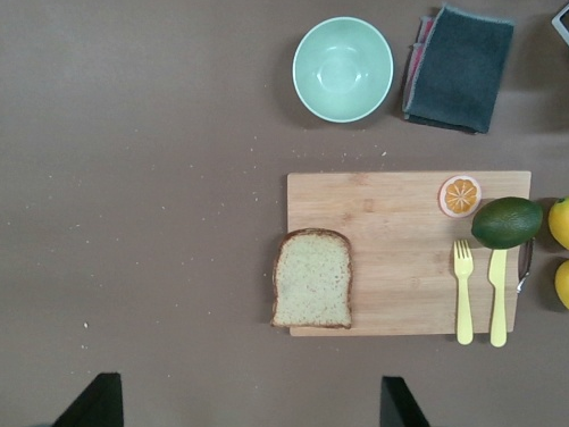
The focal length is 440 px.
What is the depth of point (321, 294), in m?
0.613
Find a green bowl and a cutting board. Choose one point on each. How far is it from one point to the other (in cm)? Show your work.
Green bowl: at (343, 57), depth ≈ 55.4 cm
Cutting board: at (388, 214), depth ≈ 60.1 cm
Difference across the image ≈ 20.8 cm
Depth difference = 60.1 - 55.4 = 4.7 cm
Total distance = √(difference across the image² + depth difference²) = √(20.8² + 4.7²) = 21.3 cm
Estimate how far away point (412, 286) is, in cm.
62.4
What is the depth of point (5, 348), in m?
0.670
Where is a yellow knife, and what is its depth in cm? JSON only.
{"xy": [498, 267], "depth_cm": 61.1}
